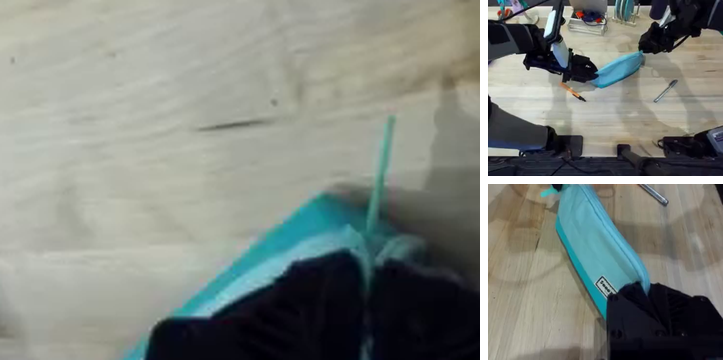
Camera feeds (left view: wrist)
The surface at 120,350 and the surface at 447,185: distance in inches? Roughly is fine.
Answer: 7 inches
Does the camera see the surface at 170,216 at a greater distance than the surface at 430,93?
Answer: Yes
distance camera the surface at 447,185
[inches] Roughly is fine.
Answer: 10 inches
Identify the one closer to the camera: the surface at 120,350 or the surface at 422,89.
Answer: The surface at 422,89
Find the depth of the surface at 3,348. [inches] Roughly is fine.
Answer: 16 inches
Say how far the surface at 430,93 is from the surface at 3,348. [inches] Roughly is fine.
Answer: 11 inches
what depth is the surface at 49,182 at
[inches] Roughly is fine.
Answer: 14 inches
If you stretched a string from the surface at 49,182 straight to the surface at 422,89, how long would it be in inches? Roughly is fine.
Answer: 7 inches
